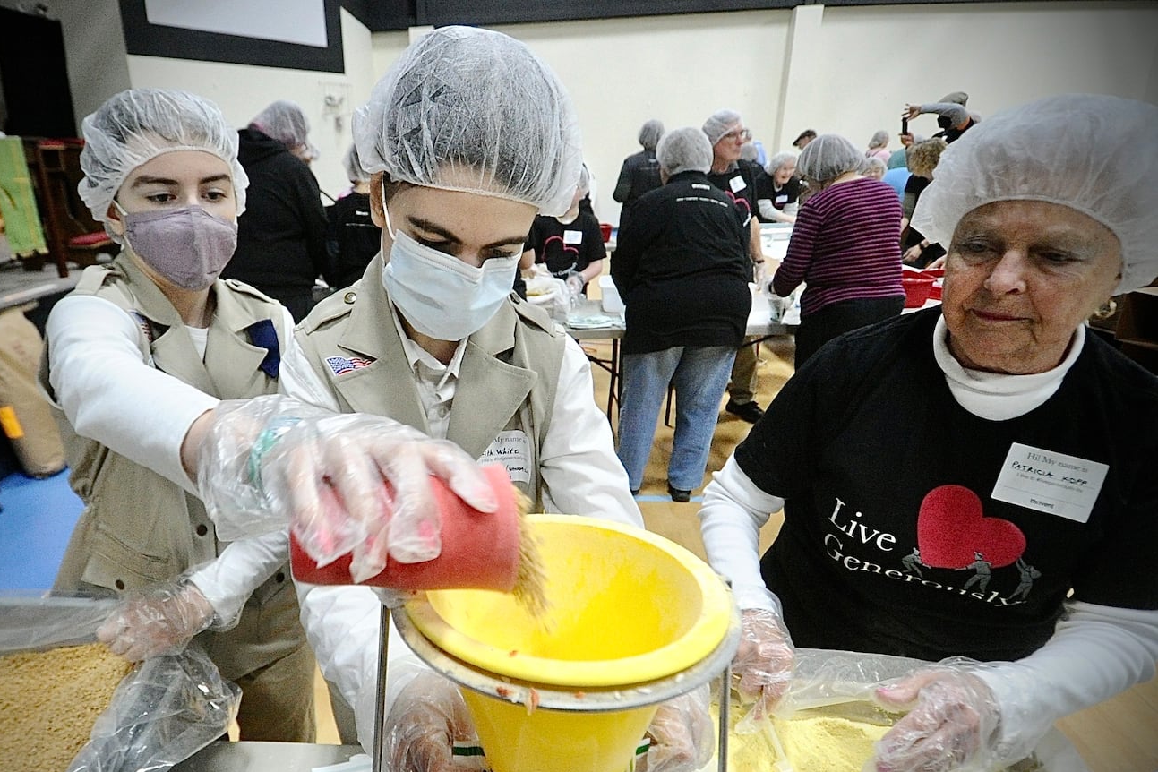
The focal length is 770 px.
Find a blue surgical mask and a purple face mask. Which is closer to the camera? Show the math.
Blue surgical mask: at (444, 288), depth ≈ 75.0 cm
Purple face mask: at (182, 244), depth ≈ 91.5 cm
Comparison: 75.0 < 91.5
Closer: blue surgical mask
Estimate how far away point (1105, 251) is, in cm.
72.3
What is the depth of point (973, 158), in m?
0.752
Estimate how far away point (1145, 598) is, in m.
0.746
